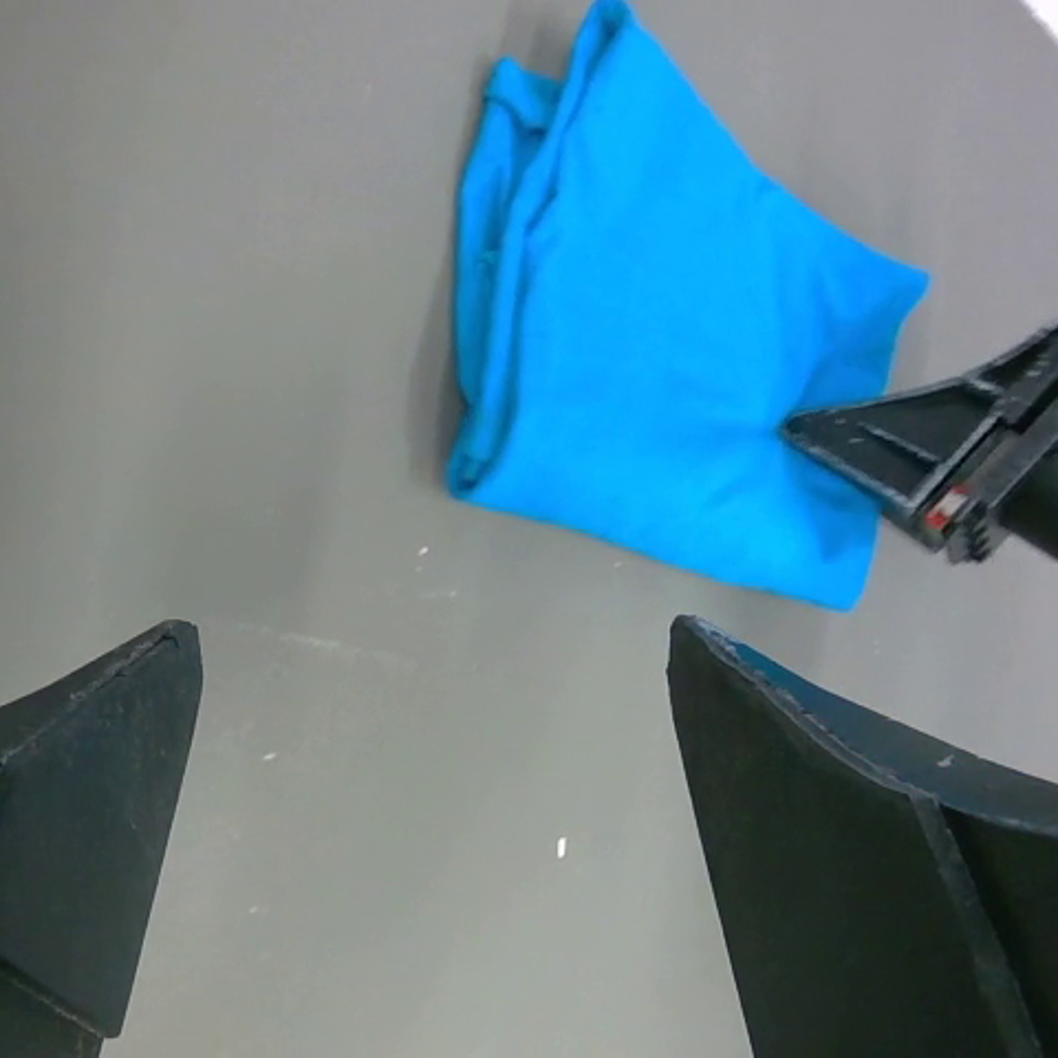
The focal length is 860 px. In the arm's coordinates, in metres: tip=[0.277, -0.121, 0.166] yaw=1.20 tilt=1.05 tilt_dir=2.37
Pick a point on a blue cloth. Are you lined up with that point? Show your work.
Blue cloth: at (657, 303)
Where the gripper would land if lowered straight down: (173, 613)
Error right in the picture ≈ 0.195 m
Error up in the picture ≈ 0.126 m
Picture right, in the arm's axes = (cos(yaw), sin(yaw)) = (cos(1.20), sin(1.20)) = (0.362, 0.932)
Picture up, in the arm's axes = (-sin(yaw), cos(yaw)) = (-0.932, 0.362)
Move = error right × picture right + error up × picture up = 0.195 × (0.362, 0.932) + 0.126 × (-0.932, 0.362) = (-0.047, 0.227) m
Goal = tip + move = (0.277, -0.121) + (-0.047, 0.227) = (0.230, 0.106) m
Distance to move = √((-0.047)² + 0.227²) = 0.232 m
Lined up (within 0.02 m)? 0.232 ≥ 0.02, so no
